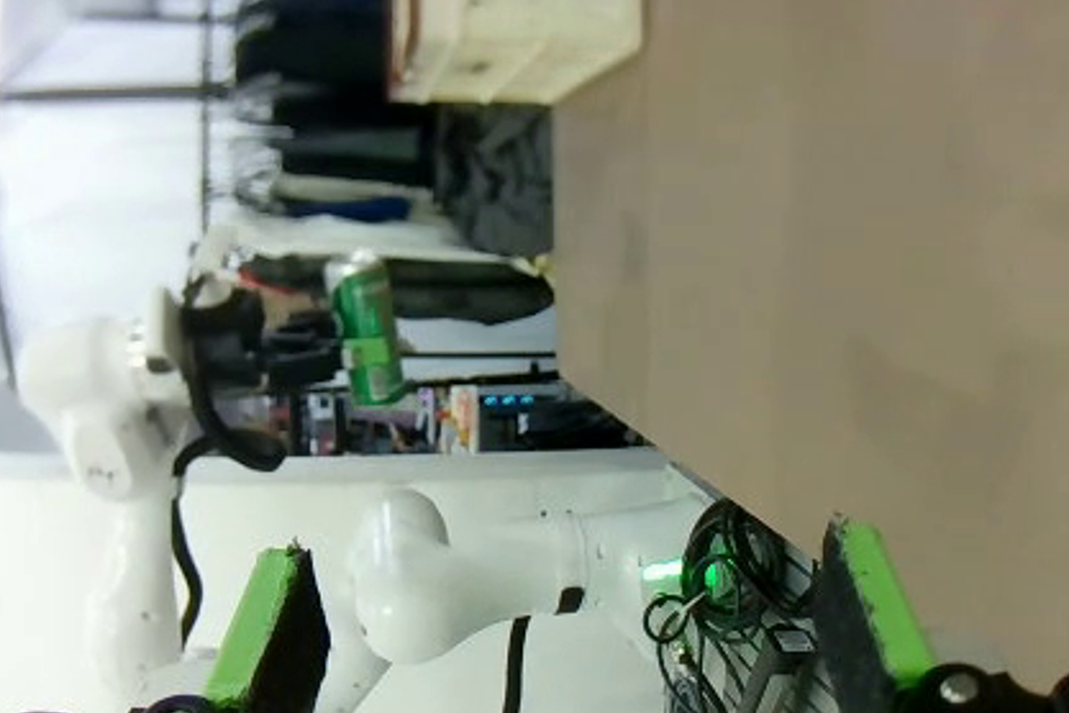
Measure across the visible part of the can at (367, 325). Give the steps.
Physical size ≈ 13.2 cm
Edge pixels: (351, 256), (387, 403)
Size in pixels = sqrt((387 - 351)^2 + (403 - 256)^2) = 151 px
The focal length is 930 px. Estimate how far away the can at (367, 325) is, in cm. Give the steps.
Depth = focal length * physical size / size in pixels = 930 * 13.2 / 151 = 81.3 cm
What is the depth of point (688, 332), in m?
0.710
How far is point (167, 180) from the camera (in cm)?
225.9
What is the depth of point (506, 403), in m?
3.446
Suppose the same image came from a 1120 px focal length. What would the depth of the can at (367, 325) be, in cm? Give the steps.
Depth = focal length * physical size / size in pixels = 1120 * 13.2 / 151 = 97.9 cm
